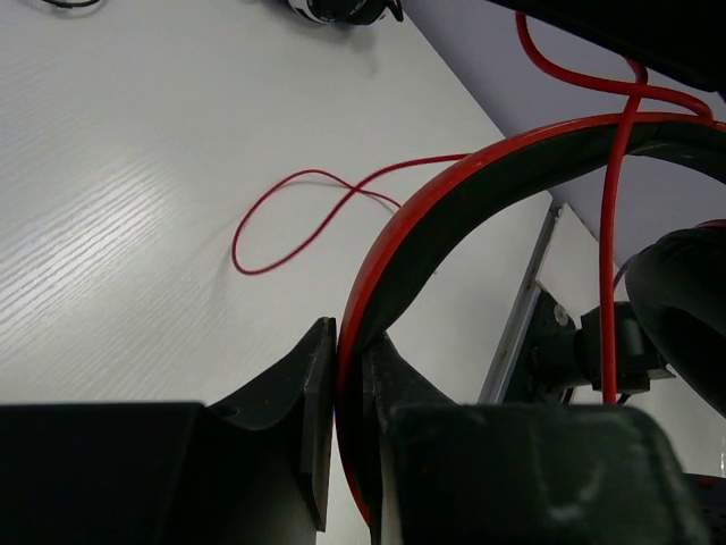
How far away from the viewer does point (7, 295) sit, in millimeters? 260mm
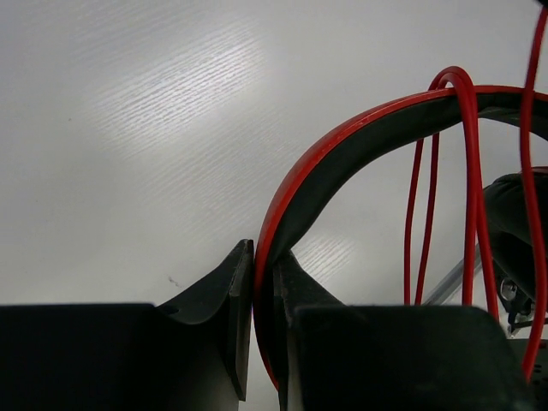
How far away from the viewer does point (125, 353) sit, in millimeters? 32mm
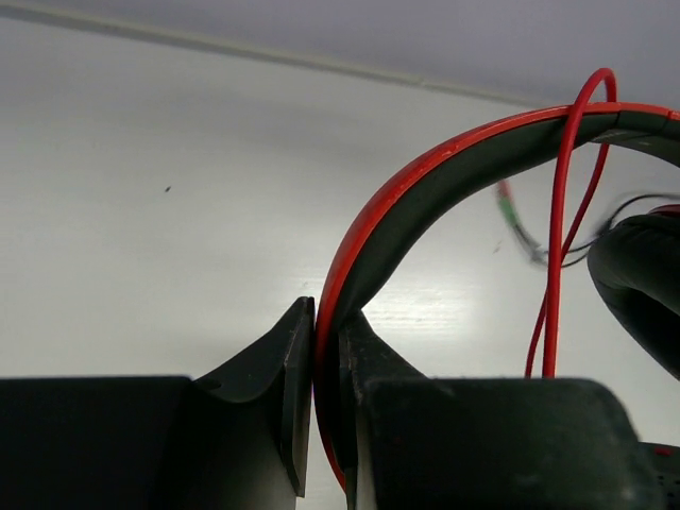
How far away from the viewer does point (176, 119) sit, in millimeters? 410mm
